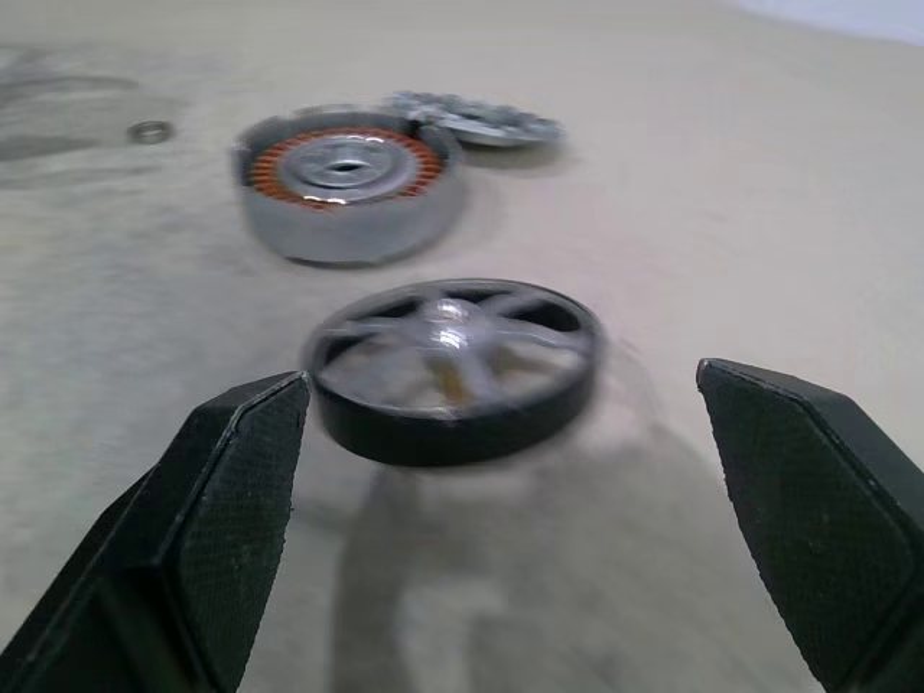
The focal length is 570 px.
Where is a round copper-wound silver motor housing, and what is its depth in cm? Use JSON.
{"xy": [344, 184], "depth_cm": 22.7}
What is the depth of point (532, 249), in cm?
23.7
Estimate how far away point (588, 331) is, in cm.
14.7
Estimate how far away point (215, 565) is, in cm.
6.6
